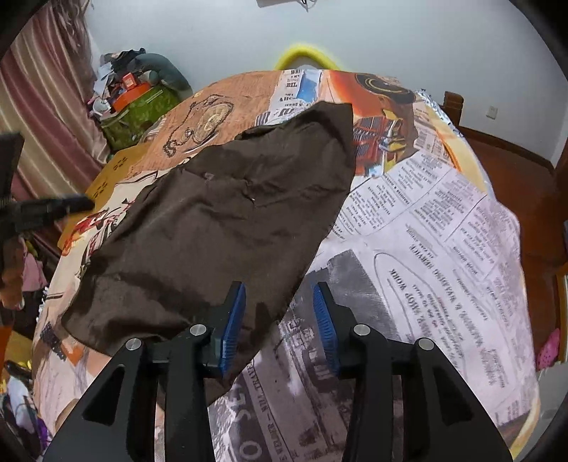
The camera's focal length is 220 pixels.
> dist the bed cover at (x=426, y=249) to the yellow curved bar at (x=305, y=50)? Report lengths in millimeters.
1358 millimetres.
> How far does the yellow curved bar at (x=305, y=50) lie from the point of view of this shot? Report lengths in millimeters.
934 millimetres.
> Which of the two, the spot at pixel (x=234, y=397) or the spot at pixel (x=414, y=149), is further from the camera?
The spot at pixel (x=414, y=149).
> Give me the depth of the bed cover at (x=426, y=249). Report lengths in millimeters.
141 millimetres.
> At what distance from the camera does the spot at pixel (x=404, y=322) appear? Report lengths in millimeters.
117 millimetres.
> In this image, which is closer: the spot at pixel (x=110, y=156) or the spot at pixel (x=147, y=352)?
The spot at pixel (x=147, y=352).
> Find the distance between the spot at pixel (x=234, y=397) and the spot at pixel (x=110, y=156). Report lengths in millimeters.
1897 millimetres.
